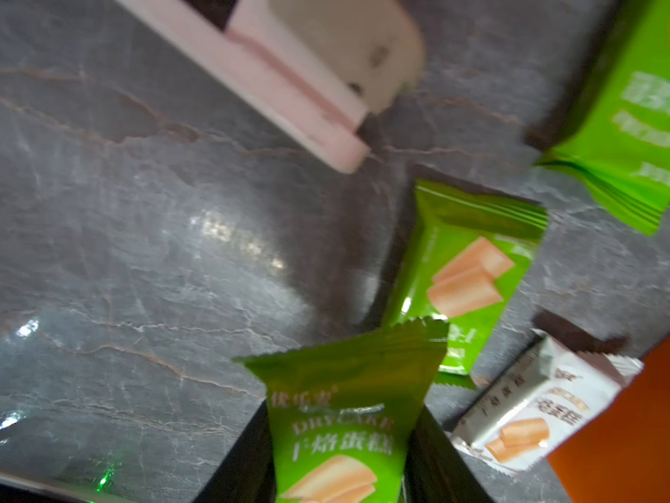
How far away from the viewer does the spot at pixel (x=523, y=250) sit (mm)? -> 100 mm
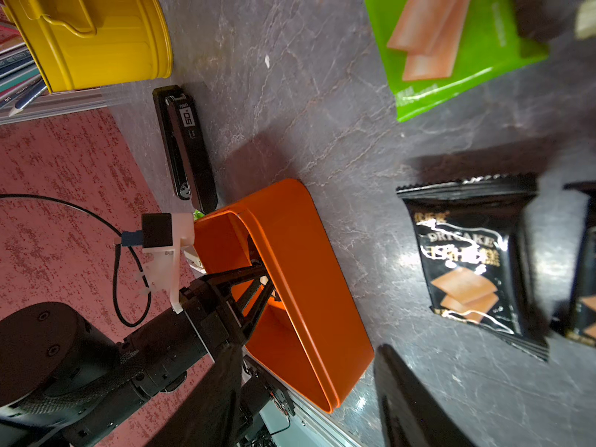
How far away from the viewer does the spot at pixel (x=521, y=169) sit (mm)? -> 100 mm
